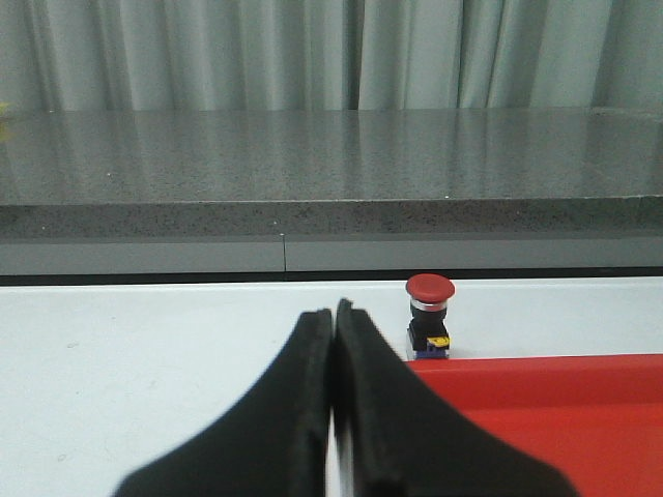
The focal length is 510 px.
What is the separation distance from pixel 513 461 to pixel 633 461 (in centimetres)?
34.5

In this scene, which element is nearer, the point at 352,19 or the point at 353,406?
the point at 353,406

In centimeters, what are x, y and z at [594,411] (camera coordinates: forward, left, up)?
(37.3, -19.1, -13.6)

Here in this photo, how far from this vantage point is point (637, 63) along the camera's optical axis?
97.2cm

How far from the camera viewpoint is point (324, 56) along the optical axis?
995 mm

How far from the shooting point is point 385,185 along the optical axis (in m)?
0.58

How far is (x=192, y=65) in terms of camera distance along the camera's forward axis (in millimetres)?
1023

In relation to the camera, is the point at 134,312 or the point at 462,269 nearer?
the point at 134,312

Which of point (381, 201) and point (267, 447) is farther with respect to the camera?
point (381, 201)

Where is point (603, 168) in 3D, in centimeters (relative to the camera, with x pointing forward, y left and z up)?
(63.3, -33.5, 7.1)

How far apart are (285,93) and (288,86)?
1.6 cm

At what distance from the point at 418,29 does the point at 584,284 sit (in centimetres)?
60.6

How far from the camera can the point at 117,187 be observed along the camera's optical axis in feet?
1.92

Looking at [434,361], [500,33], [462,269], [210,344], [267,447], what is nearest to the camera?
[267,447]

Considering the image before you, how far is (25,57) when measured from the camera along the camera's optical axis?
1.01 m

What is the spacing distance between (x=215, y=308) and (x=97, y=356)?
11.7 centimetres

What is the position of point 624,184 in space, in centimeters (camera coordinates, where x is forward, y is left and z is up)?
(57.0, -32.4, 4.5)

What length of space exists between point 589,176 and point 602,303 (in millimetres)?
162

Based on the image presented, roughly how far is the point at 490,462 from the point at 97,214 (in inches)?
21.69

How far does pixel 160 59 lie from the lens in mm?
1032

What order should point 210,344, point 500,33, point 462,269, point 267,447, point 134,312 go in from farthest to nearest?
point 500,33, point 462,269, point 134,312, point 210,344, point 267,447

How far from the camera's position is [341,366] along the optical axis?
0.343ft

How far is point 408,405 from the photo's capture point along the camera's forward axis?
77 mm
